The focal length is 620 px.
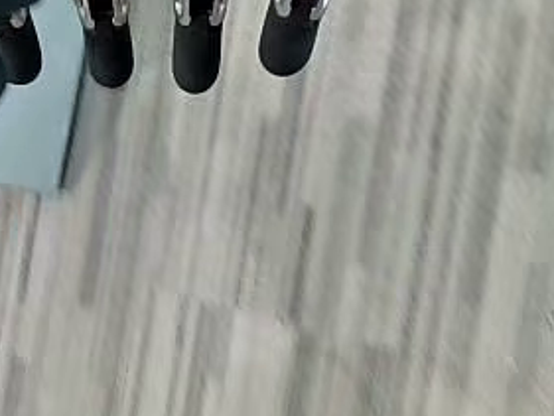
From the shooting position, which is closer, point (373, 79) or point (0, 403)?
point (373, 79)

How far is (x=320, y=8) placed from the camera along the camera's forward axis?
16.5 centimetres

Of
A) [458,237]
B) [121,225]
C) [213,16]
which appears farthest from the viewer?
[121,225]

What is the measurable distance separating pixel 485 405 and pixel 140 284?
40.4 cm

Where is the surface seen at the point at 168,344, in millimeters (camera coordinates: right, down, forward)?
(-134, 170, 760)

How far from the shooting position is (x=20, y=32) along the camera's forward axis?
0.155 m

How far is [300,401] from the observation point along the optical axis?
27.16 inches

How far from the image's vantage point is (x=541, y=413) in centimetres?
61.3

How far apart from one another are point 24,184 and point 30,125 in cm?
7.5

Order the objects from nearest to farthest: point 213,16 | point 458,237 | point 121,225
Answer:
1. point 213,16
2. point 458,237
3. point 121,225

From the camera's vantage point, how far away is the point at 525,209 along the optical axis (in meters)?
0.642

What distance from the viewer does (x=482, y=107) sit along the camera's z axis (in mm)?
665

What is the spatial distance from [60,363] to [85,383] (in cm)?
5.1

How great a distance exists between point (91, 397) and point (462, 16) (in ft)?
2.044

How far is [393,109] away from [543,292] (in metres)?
0.225

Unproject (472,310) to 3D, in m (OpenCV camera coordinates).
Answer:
(0.180, 0.099, 0.643)

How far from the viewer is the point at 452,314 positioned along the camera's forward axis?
648 millimetres

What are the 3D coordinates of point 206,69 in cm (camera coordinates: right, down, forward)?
(-2.1, -4.1, 18.4)

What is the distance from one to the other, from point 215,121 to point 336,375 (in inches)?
12.85

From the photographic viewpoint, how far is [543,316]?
0.625m

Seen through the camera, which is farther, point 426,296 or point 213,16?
point 426,296

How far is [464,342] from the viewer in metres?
0.641

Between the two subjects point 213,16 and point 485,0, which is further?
point 485,0
